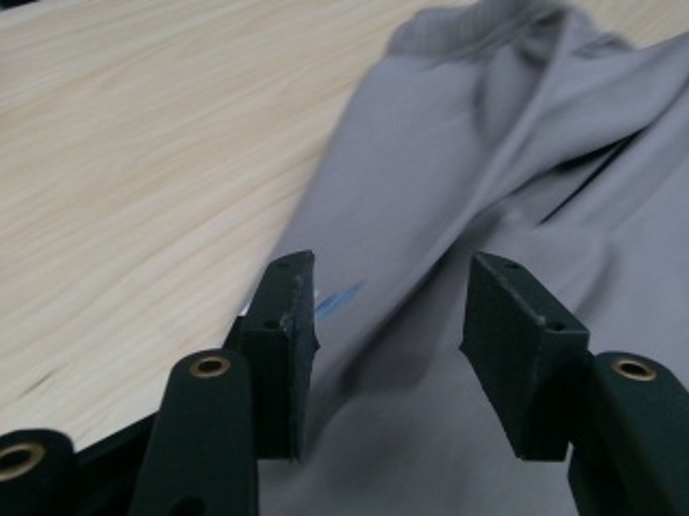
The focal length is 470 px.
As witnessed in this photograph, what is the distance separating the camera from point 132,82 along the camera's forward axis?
0.264 m

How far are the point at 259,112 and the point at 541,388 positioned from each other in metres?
0.220

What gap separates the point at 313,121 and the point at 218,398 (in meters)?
0.210

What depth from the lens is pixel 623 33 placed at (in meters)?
0.328

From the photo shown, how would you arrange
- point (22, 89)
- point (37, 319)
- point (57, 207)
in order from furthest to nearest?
point (22, 89)
point (57, 207)
point (37, 319)

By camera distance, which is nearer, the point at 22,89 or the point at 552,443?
the point at 552,443

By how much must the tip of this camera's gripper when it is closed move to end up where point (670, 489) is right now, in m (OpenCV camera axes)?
(0.022, 0.016, -0.067)

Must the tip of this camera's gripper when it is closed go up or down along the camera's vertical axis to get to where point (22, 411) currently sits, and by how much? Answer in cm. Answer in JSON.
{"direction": "down", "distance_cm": 4.3}

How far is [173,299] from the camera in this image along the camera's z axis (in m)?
0.183

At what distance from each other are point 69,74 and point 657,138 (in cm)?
31.9

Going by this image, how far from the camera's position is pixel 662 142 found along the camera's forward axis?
235 millimetres

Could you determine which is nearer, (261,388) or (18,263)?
(261,388)

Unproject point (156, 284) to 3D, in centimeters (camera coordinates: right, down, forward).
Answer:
(-7.5, 1.1, 18.6)

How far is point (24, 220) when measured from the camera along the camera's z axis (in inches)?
7.95

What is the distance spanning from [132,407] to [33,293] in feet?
0.215

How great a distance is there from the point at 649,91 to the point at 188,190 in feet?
0.763

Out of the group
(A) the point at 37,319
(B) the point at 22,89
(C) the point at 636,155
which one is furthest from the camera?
(B) the point at 22,89

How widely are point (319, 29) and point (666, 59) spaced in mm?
204

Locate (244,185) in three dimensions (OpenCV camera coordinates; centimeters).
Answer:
(-4.7, -3.4, 22.1)

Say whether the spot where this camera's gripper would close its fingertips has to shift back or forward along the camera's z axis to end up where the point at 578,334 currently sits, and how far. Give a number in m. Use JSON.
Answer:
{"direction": "back", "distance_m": 0.044}

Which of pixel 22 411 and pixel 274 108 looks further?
pixel 274 108

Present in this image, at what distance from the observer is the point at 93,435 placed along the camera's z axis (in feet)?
0.496

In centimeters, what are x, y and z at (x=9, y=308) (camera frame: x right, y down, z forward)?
(-12.6, 1.9, 17.7)

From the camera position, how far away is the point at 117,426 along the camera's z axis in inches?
6.04

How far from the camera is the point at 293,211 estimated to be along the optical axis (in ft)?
0.688

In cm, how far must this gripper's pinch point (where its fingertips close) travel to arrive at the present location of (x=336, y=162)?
11.5

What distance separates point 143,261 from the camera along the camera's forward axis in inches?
7.58
